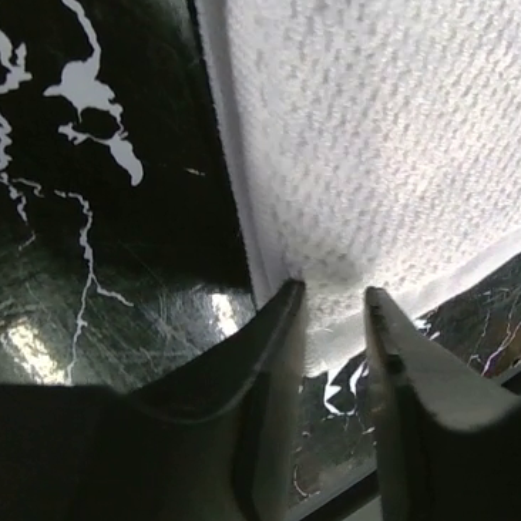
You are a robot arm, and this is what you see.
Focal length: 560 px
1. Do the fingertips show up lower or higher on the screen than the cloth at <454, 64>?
lower
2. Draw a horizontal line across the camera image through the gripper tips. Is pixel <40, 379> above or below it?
below
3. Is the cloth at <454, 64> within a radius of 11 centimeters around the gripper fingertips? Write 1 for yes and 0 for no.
1
